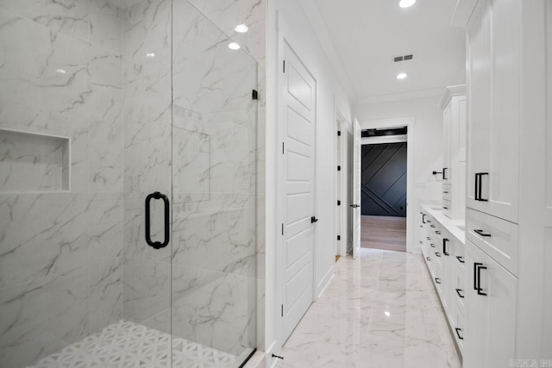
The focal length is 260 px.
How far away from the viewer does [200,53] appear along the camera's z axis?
61.1 inches

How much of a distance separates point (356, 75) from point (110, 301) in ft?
13.4

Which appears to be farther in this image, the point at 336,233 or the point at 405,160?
the point at 405,160

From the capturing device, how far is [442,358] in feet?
6.06

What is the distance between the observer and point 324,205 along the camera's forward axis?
3.18 metres

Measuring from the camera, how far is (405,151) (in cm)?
948

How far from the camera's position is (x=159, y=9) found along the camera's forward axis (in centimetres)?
190

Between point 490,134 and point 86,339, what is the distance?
257 cm

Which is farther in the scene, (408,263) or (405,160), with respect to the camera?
(405,160)

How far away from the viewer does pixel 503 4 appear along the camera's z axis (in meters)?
1.04

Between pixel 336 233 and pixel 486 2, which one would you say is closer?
pixel 486 2

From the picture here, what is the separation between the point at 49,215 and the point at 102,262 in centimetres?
52

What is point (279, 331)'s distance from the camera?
193 cm

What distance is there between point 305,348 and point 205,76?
2.03 metres

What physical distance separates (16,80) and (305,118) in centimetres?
195

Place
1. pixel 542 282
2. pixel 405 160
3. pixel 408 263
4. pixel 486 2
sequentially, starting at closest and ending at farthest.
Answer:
pixel 542 282 < pixel 486 2 < pixel 408 263 < pixel 405 160

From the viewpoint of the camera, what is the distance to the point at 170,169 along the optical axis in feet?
5.04

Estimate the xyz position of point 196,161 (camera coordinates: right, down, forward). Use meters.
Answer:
(-0.46, -0.13, 1.52)

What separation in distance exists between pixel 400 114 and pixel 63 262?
16.9 feet

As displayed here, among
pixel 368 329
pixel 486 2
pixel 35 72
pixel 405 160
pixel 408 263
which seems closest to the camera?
pixel 486 2

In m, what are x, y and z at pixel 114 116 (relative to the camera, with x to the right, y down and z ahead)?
(-1.22, -0.51, 1.97)

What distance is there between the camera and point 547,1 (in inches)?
33.3

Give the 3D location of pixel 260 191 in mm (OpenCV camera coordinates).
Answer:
(-100, 52, 1744)
